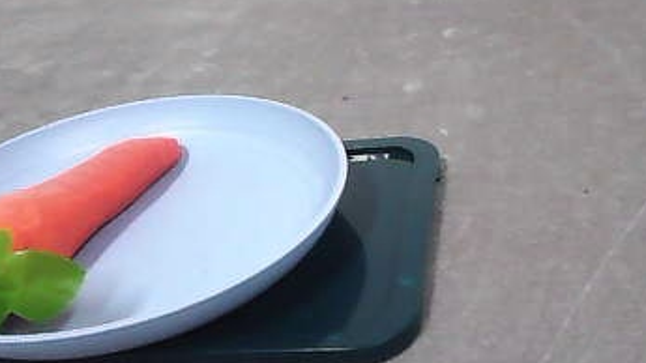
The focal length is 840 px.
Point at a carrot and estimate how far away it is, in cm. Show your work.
Position in the image: (49, 216)
Opposite edges: (54, 177), (83, 242)
Apparent span = √((83 - 54)² + (242 - 177)²) = 71 px
Physical span ≈ 3.2 cm
Depth = focal length · physical span / apparent span = 840 · 3.2 / 71 = 37.9 cm
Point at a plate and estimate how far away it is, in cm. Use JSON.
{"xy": [249, 197], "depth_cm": 39.7}
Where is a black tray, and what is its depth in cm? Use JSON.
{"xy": [345, 309], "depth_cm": 33.1}
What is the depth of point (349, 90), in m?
0.51
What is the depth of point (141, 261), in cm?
36.6
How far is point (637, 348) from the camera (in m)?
0.30
